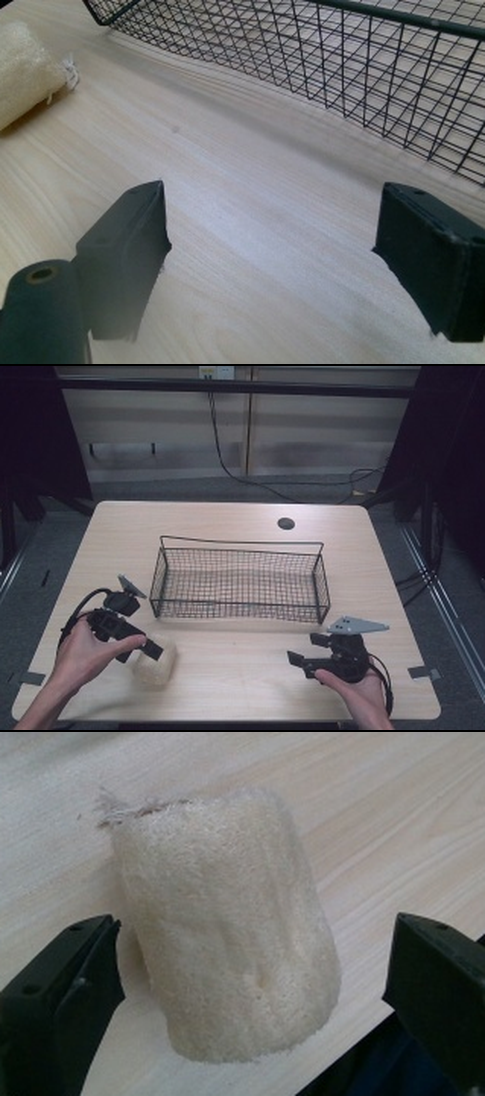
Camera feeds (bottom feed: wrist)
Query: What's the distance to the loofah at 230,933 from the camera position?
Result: 11.3 cm
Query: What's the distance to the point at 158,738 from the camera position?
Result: 15.6 cm
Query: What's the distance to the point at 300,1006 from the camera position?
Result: 11.7 cm
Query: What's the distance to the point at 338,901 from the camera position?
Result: 20.0 cm
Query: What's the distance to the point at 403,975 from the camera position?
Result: 9.3 cm
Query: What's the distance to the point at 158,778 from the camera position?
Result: 15.8 cm
